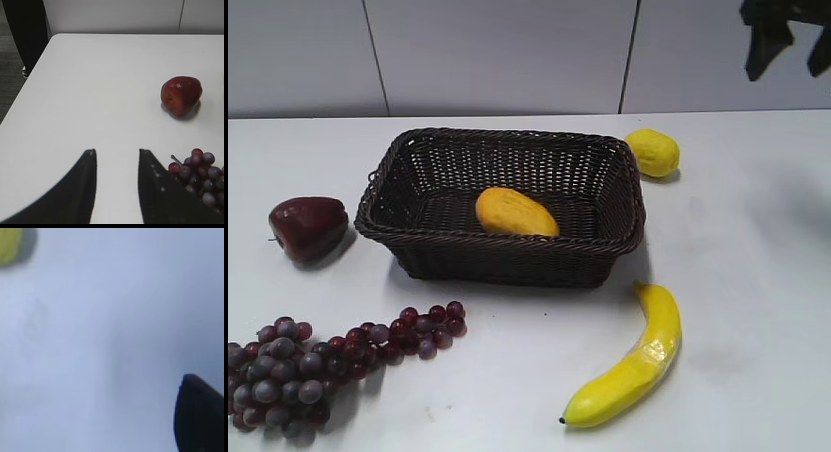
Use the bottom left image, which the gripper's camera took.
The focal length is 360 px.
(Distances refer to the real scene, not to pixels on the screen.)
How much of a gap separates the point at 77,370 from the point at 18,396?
0.05m

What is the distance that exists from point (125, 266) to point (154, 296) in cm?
3.4

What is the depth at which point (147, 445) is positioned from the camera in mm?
316

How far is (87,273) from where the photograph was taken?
29.3 centimetres

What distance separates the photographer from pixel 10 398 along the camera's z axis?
0.30 metres

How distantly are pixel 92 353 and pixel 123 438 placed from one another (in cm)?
7.8

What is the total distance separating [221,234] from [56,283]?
0.14 metres

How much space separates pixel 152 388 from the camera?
1.015 ft

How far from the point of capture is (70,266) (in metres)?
0.29

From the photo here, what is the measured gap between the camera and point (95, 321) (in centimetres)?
30.0

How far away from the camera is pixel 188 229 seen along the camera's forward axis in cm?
29.5

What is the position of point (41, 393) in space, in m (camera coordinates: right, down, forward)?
(-0.059, 0.045, 0.304)

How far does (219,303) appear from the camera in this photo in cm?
30.4

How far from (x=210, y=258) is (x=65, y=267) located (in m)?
0.12

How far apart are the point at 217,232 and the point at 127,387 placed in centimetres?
14.5

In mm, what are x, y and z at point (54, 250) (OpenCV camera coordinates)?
(-46, -72, 289)

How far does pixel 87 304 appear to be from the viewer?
0.30m

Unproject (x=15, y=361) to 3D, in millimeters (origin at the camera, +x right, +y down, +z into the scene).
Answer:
(-81, 18, 300)
